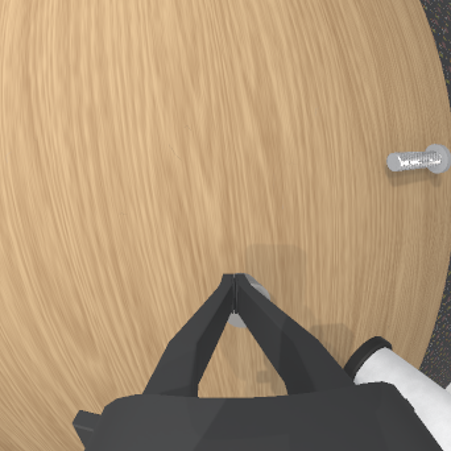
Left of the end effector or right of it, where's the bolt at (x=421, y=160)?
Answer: right
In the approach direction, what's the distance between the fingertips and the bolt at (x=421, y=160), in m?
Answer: 0.084 metres
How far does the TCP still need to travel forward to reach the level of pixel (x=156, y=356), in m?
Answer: 0.039 metres
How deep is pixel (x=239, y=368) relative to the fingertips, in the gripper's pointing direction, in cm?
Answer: 6.2 centimetres
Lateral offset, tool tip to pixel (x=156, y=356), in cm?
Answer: left 6.3 centimetres
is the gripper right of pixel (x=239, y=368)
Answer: no
